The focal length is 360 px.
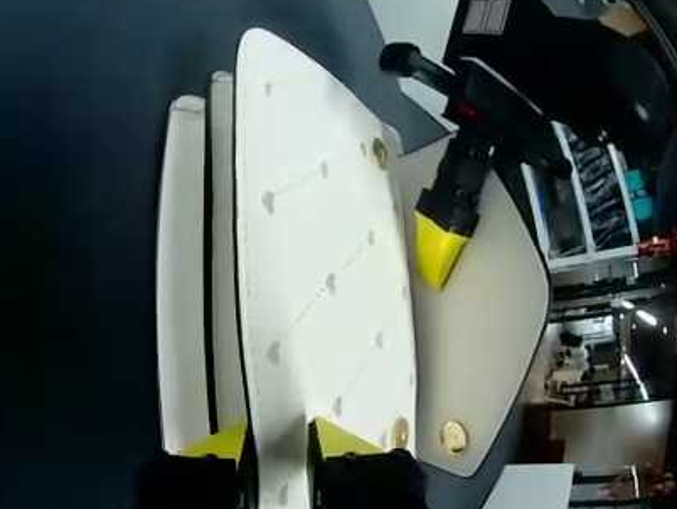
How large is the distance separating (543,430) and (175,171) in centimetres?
473.0

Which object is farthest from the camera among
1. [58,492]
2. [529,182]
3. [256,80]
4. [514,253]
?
[529,182]

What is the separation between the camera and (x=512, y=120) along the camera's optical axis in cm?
15.1

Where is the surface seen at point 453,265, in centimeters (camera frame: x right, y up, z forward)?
(6.3, -0.5, 18.8)

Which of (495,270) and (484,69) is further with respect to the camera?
(495,270)

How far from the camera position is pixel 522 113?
0.492 ft

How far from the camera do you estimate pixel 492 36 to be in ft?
0.441

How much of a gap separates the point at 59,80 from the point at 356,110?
158 millimetres

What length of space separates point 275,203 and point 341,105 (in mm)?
92

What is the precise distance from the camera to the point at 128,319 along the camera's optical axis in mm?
118

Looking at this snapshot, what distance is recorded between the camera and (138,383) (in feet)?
0.379

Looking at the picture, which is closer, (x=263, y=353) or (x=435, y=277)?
(x=263, y=353)

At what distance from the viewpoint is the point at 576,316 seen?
2128 millimetres

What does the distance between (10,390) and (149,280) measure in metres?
0.072

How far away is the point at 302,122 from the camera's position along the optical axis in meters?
0.150

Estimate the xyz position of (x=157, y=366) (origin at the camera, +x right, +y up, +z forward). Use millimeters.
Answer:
(-71, -44, 124)

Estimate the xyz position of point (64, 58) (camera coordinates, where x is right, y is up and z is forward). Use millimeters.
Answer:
(-118, 96, 108)

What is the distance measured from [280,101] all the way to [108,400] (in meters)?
0.139

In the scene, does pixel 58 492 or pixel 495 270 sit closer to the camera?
pixel 58 492

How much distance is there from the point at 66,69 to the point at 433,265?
20.9cm

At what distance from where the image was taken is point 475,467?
0.148 metres

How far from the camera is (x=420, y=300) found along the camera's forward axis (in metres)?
0.203

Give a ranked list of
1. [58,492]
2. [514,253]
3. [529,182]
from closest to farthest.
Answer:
[58,492]
[514,253]
[529,182]
